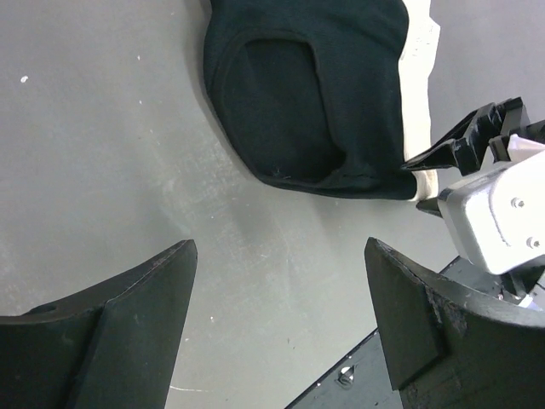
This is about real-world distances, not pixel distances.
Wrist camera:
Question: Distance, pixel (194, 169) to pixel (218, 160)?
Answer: 0.7 in

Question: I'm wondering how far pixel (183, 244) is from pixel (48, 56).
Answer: 5.7 in

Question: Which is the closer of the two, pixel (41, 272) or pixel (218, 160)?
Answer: pixel (41, 272)

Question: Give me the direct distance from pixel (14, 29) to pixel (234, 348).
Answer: 9.4 in

